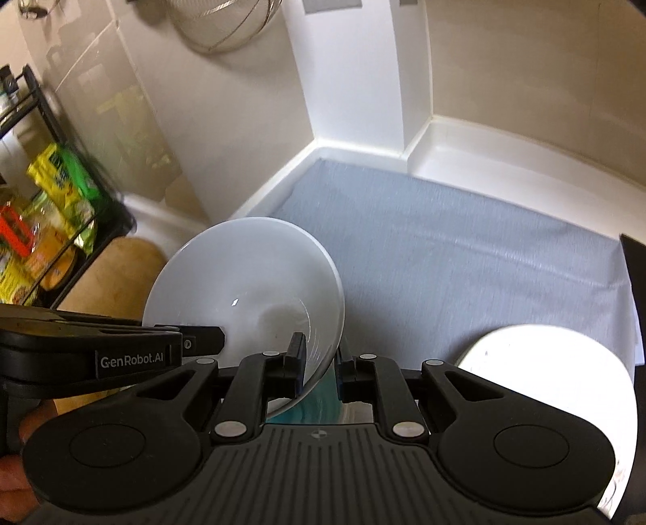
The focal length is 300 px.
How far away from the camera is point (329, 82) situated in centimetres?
36.1

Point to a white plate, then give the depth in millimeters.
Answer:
(544, 375), 215 millimeters

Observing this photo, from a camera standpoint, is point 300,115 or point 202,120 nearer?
point 202,120

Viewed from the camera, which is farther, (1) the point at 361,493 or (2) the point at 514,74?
(2) the point at 514,74

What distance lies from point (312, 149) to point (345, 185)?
8.3 cm

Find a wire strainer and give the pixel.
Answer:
(226, 24)

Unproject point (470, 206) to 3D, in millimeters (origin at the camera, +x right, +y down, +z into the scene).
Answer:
(202, -94, 376)

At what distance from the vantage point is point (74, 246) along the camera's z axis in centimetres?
42.2

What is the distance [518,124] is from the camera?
0.384m

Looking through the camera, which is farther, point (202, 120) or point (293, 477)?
point (202, 120)

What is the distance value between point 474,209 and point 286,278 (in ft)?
1.034

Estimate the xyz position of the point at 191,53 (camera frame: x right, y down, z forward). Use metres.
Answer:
(-0.132, -0.223, 0.225)

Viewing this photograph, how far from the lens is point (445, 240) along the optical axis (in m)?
0.354

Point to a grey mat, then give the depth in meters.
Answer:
(444, 242), 0.353 meters

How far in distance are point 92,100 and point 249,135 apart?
0.242m

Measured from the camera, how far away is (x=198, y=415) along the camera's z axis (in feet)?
0.221

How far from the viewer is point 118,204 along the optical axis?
1.544ft

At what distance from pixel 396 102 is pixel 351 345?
30.5 centimetres

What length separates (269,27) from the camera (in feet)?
0.925

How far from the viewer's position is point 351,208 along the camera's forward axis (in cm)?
40.7
